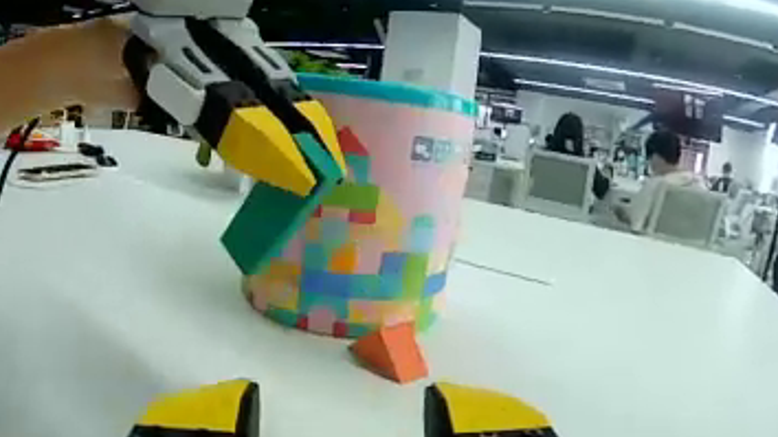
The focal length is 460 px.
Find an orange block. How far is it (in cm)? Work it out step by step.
Location: (387, 350)
Endpoints: (365, 364), (418, 347)
Apparent span = √((418 − 365)² + (364 − 347)²) = 56 px
True span ≈ 4.0 cm
Depth = focal length × true span ÷ apparent span = 460 × 4.0 ÷ 56 = 32.9 cm
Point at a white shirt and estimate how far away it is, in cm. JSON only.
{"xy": [642, 207], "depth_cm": 204.3}
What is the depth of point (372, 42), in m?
5.47
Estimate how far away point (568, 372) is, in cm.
31.5
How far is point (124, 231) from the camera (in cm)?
54.6
